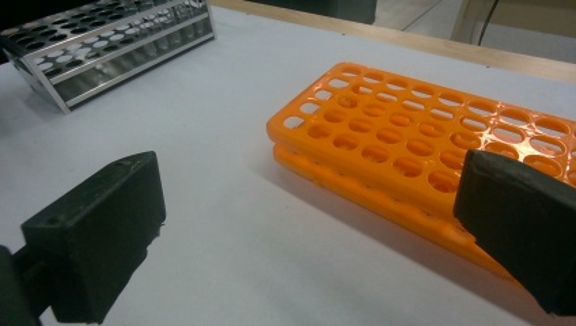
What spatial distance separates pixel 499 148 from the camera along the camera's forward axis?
198 millimetres

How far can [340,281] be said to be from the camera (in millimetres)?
188

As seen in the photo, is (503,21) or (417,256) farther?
(503,21)

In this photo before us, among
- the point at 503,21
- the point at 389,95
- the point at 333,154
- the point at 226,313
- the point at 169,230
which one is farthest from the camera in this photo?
the point at 503,21

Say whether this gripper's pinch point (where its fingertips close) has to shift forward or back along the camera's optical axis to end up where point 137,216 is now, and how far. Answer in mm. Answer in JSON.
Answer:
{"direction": "back", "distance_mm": 38}

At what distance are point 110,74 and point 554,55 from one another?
2238 mm

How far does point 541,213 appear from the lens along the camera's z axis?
0.061m

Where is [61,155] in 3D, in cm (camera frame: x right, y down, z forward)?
(-22.8, -0.7, 29.6)

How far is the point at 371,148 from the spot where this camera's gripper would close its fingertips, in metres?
0.105

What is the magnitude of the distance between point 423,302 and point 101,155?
30.3 cm

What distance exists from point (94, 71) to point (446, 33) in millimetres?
2247

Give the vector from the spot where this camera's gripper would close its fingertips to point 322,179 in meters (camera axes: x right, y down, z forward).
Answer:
(0.018, 0.006, 0.111)

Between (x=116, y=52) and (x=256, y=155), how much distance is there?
23.9 cm

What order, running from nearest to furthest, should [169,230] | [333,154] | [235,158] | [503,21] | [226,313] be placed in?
[226,313] < [333,154] < [169,230] < [235,158] < [503,21]

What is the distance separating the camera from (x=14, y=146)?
31.1 cm

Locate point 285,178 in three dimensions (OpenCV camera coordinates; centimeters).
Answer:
(-0.1, 1.4, 25.4)

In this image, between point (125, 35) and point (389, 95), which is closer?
point (389, 95)

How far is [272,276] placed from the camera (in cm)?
19.4

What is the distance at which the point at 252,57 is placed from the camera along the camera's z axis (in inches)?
16.39

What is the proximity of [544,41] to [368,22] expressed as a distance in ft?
3.468

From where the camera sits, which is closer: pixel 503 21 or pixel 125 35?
pixel 125 35

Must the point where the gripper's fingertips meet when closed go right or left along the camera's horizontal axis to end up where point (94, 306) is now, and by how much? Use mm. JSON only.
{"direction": "left", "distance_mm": 48}

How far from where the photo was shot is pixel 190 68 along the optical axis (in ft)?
1.333

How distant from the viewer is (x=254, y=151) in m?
0.280

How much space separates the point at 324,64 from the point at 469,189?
34.1cm

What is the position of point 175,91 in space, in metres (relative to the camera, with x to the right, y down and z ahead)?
(-0.139, -0.088, 0.366)

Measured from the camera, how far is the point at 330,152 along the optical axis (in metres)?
0.204
